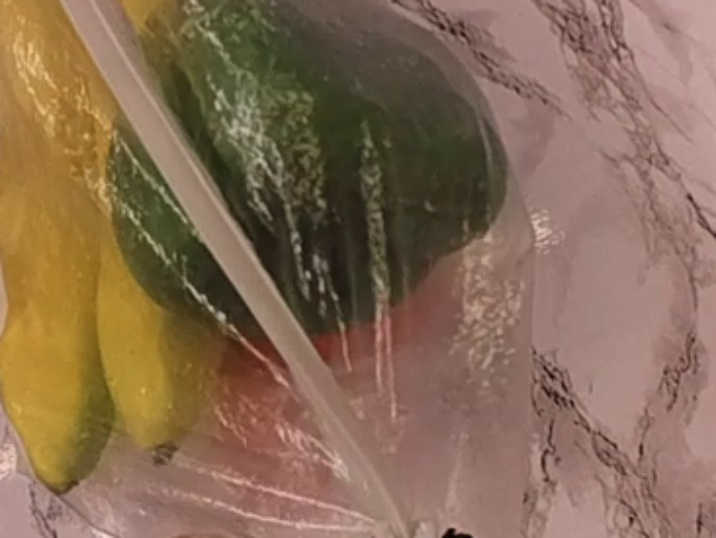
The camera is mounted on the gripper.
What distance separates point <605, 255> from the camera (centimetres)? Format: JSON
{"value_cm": 32.5}
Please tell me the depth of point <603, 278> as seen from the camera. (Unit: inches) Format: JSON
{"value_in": 12.7}
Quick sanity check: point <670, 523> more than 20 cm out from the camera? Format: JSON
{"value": true}
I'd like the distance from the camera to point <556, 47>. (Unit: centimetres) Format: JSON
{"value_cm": 34.3}
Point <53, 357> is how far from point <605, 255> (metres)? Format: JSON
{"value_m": 0.269}
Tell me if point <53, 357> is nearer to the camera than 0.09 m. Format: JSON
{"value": false}
